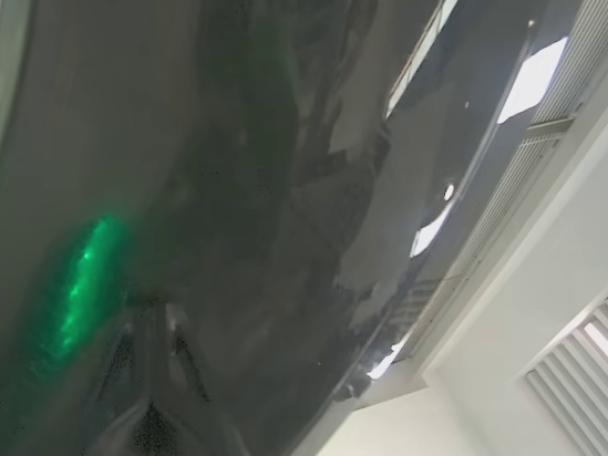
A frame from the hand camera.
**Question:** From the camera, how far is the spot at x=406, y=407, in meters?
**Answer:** 3.311

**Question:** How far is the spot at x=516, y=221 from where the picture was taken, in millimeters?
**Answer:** 2864

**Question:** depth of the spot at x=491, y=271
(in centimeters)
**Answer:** 303.6

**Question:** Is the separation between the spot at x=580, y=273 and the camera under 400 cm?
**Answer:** Yes

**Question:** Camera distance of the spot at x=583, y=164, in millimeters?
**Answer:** 2580

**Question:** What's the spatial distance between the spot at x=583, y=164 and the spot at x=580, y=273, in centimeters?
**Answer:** 46.5

